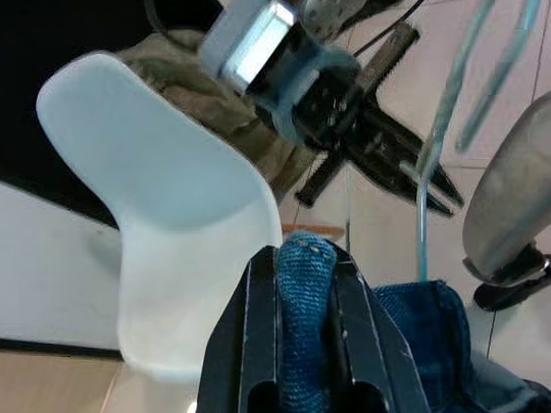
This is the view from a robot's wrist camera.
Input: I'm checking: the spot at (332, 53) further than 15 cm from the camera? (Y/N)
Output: Y
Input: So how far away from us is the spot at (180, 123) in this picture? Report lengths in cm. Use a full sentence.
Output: The spot at (180, 123) is at a depth of 86.1 cm.
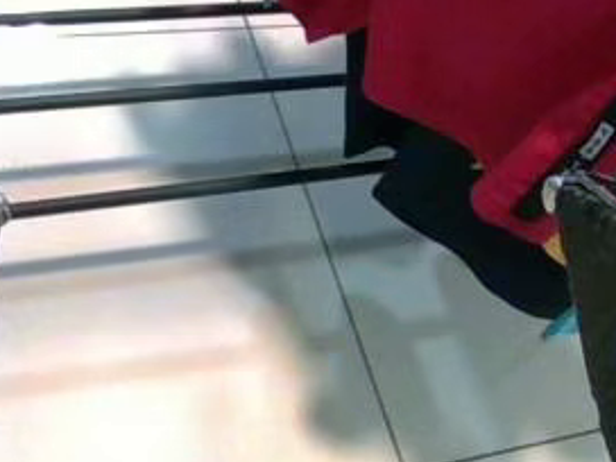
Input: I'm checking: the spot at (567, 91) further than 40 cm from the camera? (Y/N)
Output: Y
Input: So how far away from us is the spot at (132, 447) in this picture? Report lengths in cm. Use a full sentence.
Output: The spot at (132, 447) is at a depth of 90.3 cm.
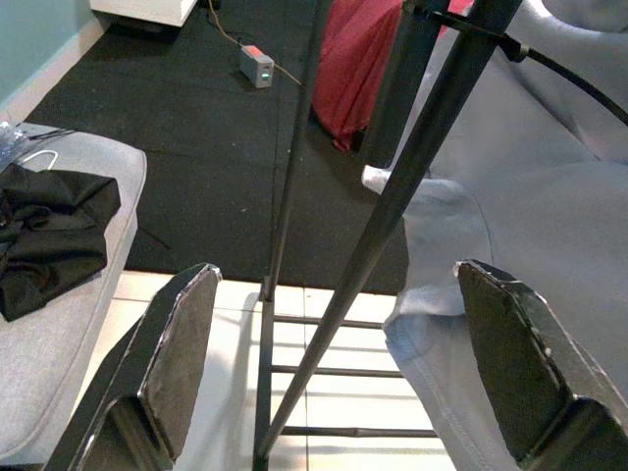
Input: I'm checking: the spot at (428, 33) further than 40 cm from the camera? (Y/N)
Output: N
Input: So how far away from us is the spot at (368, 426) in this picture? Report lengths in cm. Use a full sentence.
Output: The spot at (368, 426) is at a depth of 89.3 cm.
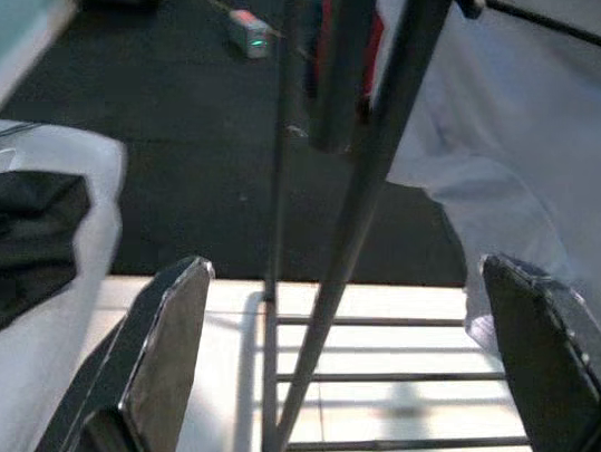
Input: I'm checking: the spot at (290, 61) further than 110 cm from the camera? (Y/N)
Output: N
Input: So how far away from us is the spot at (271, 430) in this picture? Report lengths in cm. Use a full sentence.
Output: The spot at (271, 430) is at a depth of 73.4 cm.
